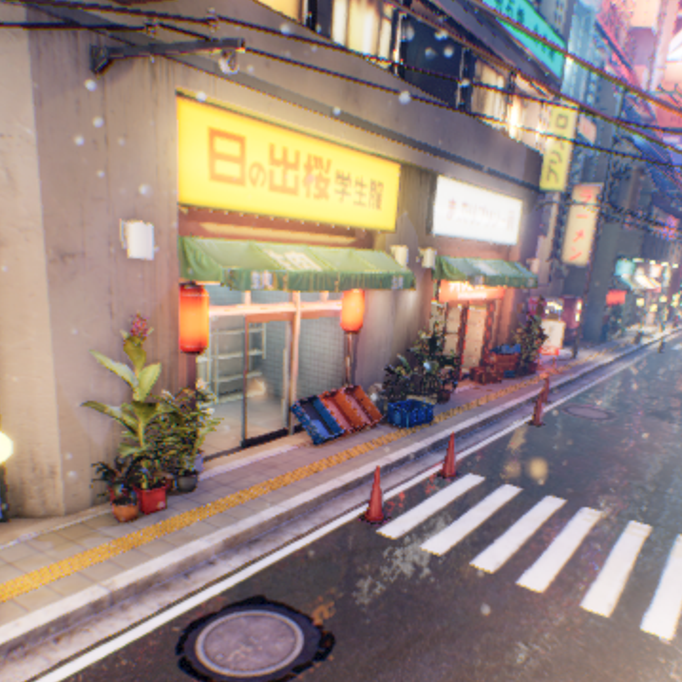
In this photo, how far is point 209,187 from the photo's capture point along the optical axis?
943 centimetres

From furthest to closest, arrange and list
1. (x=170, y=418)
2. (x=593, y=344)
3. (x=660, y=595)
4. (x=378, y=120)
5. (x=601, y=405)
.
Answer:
(x=593, y=344) > (x=601, y=405) > (x=378, y=120) > (x=170, y=418) > (x=660, y=595)

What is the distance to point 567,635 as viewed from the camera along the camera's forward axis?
614 cm

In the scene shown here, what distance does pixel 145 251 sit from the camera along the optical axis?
8065 mm

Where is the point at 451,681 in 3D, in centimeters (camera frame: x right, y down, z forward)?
(106, 330, 539)

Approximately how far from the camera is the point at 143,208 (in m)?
8.48

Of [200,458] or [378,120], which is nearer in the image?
[200,458]

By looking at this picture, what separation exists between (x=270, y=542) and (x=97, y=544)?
2056 mm

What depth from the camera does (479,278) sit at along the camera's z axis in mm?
15310

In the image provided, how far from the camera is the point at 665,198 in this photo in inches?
1187

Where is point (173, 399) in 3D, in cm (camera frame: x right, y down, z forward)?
(-225, 87, 871)

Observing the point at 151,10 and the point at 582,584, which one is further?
the point at 151,10

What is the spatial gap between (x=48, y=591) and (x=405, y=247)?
949 cm

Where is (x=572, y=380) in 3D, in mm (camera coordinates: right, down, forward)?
(7974, 1390, 20014)

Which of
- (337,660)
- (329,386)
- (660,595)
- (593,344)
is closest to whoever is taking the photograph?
(337,660)

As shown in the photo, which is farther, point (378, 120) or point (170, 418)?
point (378, 120)

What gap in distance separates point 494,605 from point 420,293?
30.8ft

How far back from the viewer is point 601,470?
1159cm

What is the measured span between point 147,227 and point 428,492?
5.76 meters

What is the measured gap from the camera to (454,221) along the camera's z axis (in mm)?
15542

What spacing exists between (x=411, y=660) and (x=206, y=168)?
7111mm

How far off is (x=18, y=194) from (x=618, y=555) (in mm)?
8777

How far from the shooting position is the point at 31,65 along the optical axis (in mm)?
7279
